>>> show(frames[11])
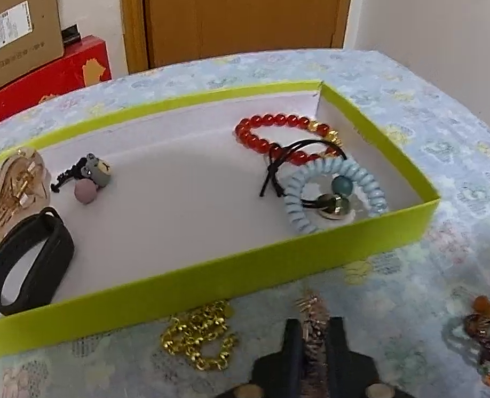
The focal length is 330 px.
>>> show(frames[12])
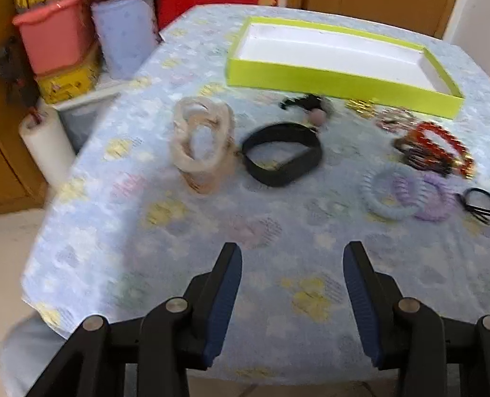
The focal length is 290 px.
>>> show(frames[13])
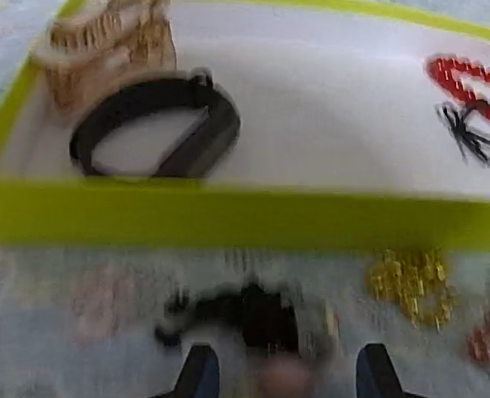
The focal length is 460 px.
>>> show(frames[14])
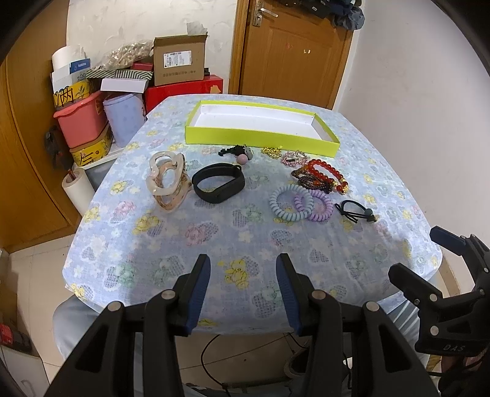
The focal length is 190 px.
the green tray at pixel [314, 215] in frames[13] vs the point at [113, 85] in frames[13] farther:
the point at [113, 85] in frames[13]
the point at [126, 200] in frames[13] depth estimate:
5 in
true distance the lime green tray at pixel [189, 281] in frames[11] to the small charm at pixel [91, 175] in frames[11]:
5 in
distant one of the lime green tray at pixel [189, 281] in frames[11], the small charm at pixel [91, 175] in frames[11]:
the small charm
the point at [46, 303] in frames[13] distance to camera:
5 in
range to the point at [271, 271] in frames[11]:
5 in
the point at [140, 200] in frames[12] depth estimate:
8 in
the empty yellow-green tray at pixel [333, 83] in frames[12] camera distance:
11 in
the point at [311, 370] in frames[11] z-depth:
4 in
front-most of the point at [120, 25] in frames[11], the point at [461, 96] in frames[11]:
the point at [120, 25] in frames[11]
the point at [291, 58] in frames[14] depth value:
34 in
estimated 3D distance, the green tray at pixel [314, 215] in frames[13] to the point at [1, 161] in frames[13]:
4 in
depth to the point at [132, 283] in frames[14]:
6 in
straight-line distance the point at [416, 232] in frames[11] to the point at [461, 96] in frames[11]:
45 in
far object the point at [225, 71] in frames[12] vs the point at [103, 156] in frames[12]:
the point at [225, 71] in frames[12]
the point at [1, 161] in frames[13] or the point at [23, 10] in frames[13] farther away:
the point at [23, 10] in frames[13]
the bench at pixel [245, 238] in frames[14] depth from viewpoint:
7 in
